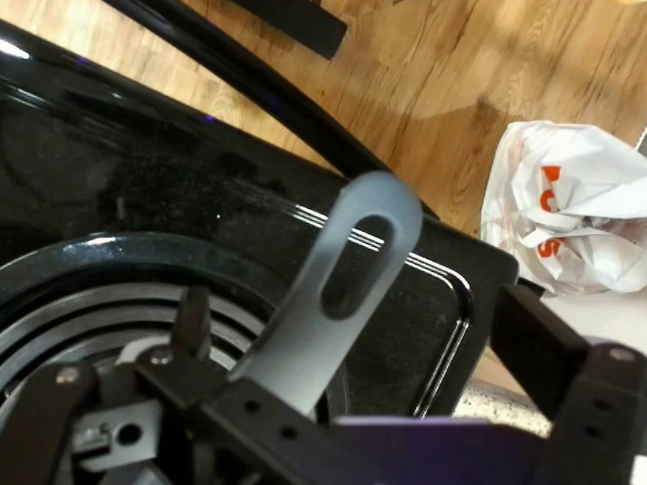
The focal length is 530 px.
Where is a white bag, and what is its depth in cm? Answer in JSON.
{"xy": [593, 212], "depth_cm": 102.8}
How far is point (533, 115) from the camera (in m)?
1.347
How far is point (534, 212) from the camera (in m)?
1.142
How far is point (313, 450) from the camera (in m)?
0.079
